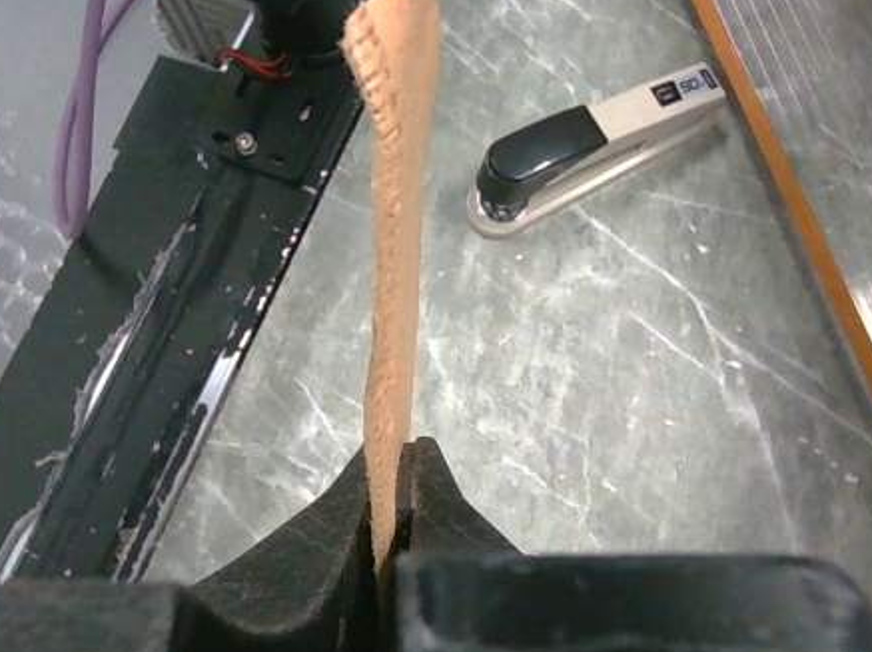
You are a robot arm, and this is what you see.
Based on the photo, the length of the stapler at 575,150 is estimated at 151 mm.
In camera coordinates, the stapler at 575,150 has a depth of 395 mm.
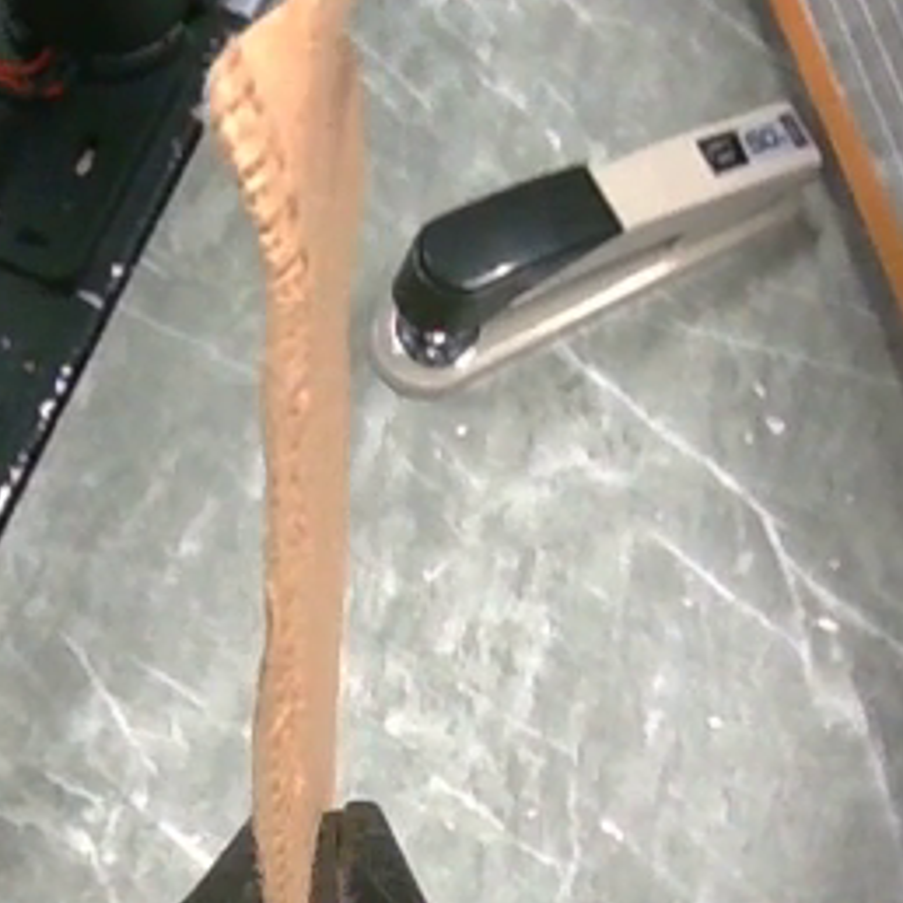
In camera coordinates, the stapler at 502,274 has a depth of 392 mm.
